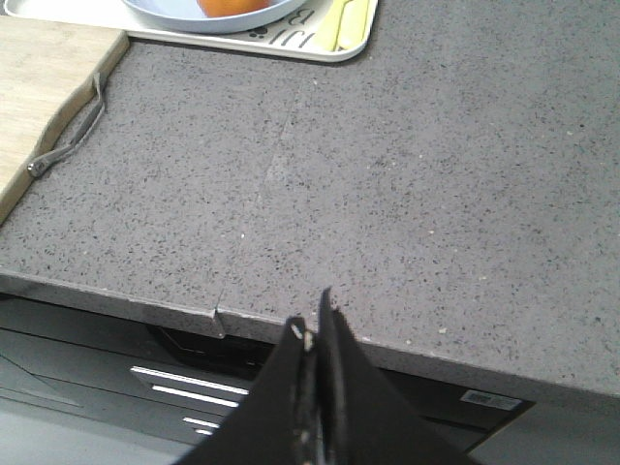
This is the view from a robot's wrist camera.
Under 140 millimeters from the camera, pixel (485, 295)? No
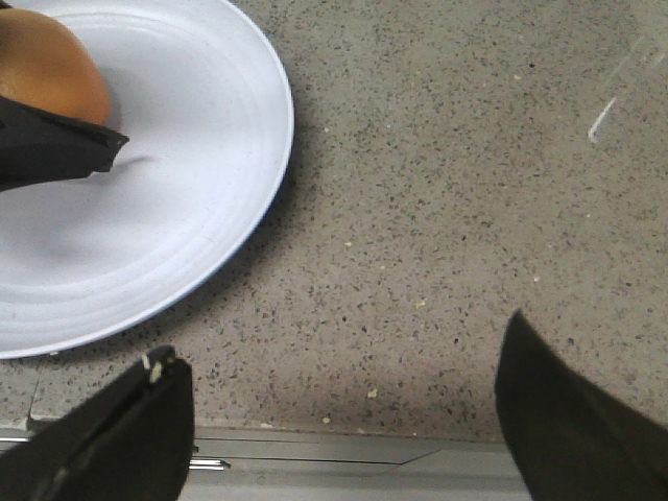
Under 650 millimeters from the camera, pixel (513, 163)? Yes
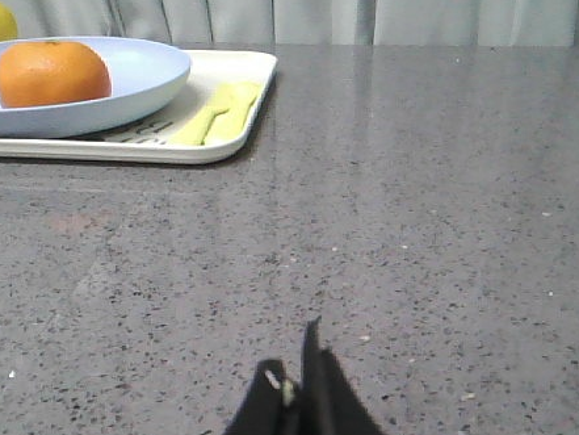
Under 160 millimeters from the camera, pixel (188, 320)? No
